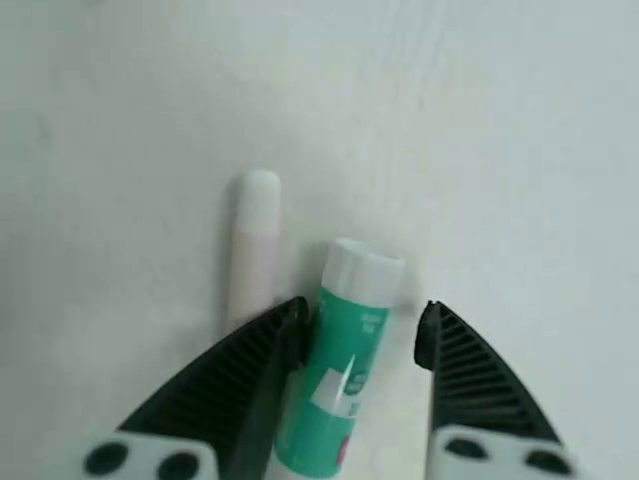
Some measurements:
Operator: Tell me the distance between the camera and the pale pink-and-white pen at [255, 241]. I need it in centimeters.
Robot: 13.3 cm
Operator: Could you check which is nearer to the camera, the spot at pixel [492, 229] or the green glue stick at [344, 361]?
Robot: the green glue stick at [344, 361]
Operator: From where the camera sits, does the spot at pixel [609, 445] lie nearer than the spot at pixel [71, 314]? Return a boolean.
Robot: false
Operator: Estimate how far the green glue stick at [344, 361] lies from the pale pink-and-white pen at [255, 241] in the physical scene. I need it in centimeters.
Robot: 4.4 cm
